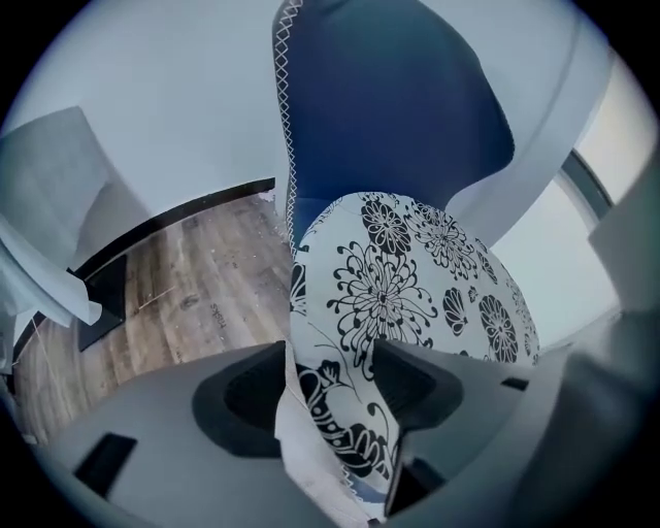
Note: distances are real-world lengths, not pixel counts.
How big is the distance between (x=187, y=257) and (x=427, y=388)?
0.941 meters

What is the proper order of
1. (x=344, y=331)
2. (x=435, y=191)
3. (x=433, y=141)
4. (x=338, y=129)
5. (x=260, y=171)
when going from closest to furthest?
(x=344, y=331), (x=338, y=129), (x=433, y=141), (x=435, y=191), (x=260, y=171)

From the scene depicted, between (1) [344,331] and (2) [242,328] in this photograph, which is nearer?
(1) [344,331]

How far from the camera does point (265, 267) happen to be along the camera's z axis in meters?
0.678

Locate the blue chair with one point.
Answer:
(402, 104)

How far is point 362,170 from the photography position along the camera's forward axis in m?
0.210

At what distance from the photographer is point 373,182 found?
22.6cm

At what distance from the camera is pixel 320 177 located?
0.692 ft

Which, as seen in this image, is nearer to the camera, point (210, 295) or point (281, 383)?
point (281, 383)

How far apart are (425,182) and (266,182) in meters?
0.975

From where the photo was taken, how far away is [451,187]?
248mm

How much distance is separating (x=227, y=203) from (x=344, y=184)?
92.1 cm

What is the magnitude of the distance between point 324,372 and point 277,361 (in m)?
0.033

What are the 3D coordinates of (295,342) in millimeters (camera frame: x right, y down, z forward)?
(-26, 58, 108)

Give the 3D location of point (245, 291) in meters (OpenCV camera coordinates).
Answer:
(-0.352, 0.110, 0.600)

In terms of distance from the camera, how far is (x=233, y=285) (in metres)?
0.598

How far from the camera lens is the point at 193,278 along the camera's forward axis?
558mm

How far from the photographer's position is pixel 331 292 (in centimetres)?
12.2
